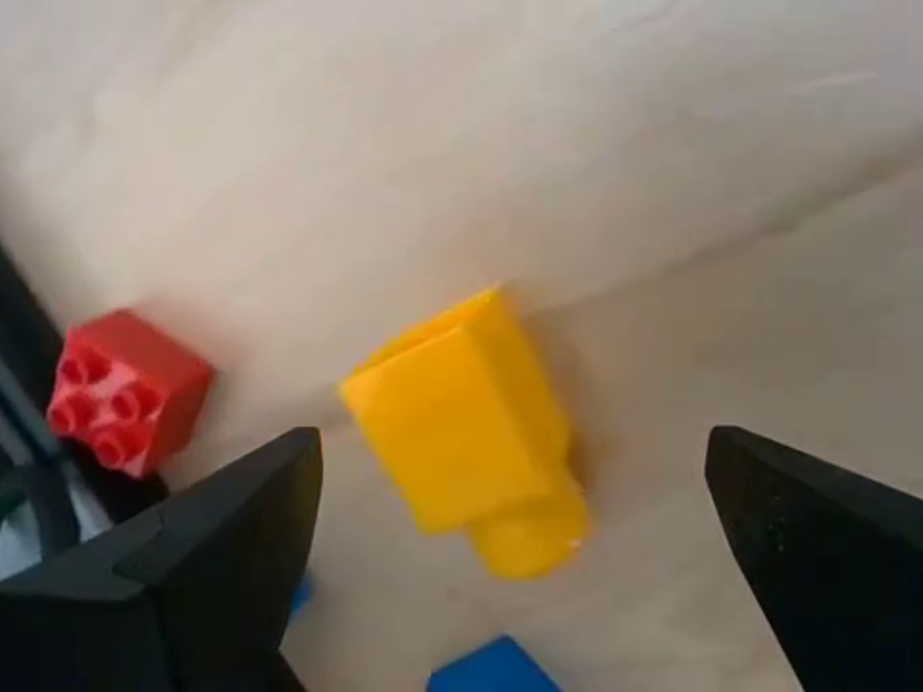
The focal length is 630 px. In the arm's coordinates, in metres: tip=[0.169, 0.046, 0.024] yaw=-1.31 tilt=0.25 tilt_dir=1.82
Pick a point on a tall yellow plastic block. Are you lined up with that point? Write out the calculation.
Tall yellow plastic block: pixel (449, 396)
Going straight down, the gripper lands at: (515, 441)
Gap right in the image ≈ -0.012 m
Gap up in the image ≈ 0.007 m
Image right, in the arm's axes = (cos(yaw), sin(yaw)) = (cos(-1.31), sin(-1.31)) = (0.258, -0.966)
Image up, in the arm's axes = (-sin(yaw), cos(yaw)) = (0.966, 0.258)
Move = gap right × image right + gap up × image up = -0.012 × (0.258, -0.966) + 0.007 × (0.966, 0.258) = (0.004, 0.013) m
Target = tip + move = (0.169, 0.046) + (0.004, 0.013) = (0.173, 0.059) m
Length of the move = √(0.004² + 0.013²) = 0.014 m
Lined up (within 0.02 m)? 0.014 < 0.02, so yes
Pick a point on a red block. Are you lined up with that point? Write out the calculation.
Red block: pixel (131, 385)
Going straight down, the gripper lands at: (515, 441)
Gap right in the image ≈ -0.100 m
Gap up in the image ≈ -0.004 m
Image right, in the arm's axes = (cos(yaw), sin(yaw)) = (cos(-1.31), sin(-1.31)) = (0.258, -0.966)
Image up, in the arm's axes = (-sin(yaw), cos(yaw)) = (0.966, 0.258)
Move = gap right × image right + gap up × image up = -0.100 × (0.258, -0.966) + (-0.004) × (0.966, 0.258) = (-0.030, 0.096) m
Target = tip + move = (0.169, 0.046) + (-0.030, 0.096) = (0.139, 0.142) m
Length of the move = √((-0.030)² + 0.096²) = 0.101 m
Lined up (within 0.02 m)? 0.101 ≥ 0.02, so no
